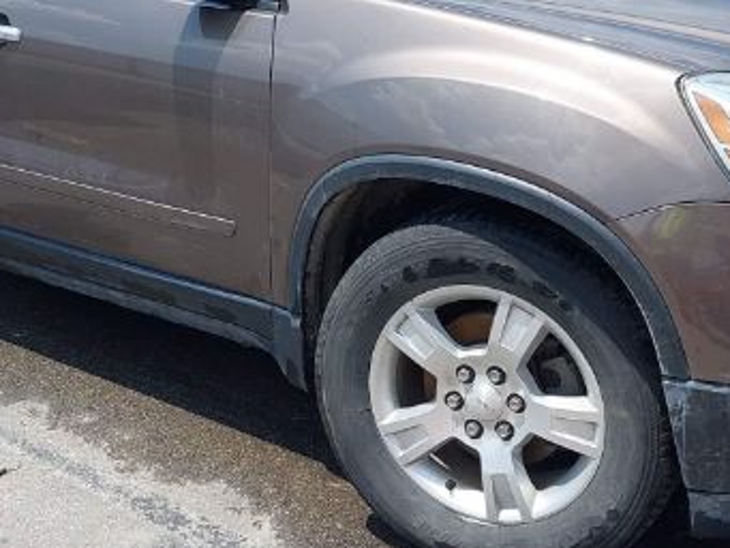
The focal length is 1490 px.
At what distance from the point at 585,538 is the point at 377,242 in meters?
0.76

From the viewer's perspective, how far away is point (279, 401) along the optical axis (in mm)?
4344

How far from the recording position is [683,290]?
2.88 metres

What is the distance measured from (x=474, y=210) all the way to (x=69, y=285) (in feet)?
4.66

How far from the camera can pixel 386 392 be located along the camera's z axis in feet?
11.2

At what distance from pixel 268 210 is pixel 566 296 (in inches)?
31.2

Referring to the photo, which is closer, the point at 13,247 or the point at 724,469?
the point at 724,469

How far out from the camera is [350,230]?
11.4 ft

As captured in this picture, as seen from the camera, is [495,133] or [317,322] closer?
[495,133]

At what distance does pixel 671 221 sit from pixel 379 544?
1145 millimetres

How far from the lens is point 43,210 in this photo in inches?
157

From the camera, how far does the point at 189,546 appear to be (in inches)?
139

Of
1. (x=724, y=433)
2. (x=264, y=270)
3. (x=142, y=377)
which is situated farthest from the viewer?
(x=142, y=377)

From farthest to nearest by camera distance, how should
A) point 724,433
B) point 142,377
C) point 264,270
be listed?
point 142,377 → point 264,270 → point 724,433

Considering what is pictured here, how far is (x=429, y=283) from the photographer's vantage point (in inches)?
128

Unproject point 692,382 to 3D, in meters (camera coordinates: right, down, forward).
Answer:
(0.63, 0.21, 2.95)

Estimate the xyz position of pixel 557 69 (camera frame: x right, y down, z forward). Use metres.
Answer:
(0.39, -0.41, 3.01)

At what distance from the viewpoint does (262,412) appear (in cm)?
427

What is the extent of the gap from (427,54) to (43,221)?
135 centimetres

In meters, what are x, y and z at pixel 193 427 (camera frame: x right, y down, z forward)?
(-0.47, 0.42, 4.15)

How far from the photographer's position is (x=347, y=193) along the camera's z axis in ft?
11.0

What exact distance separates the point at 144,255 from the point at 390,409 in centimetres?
82
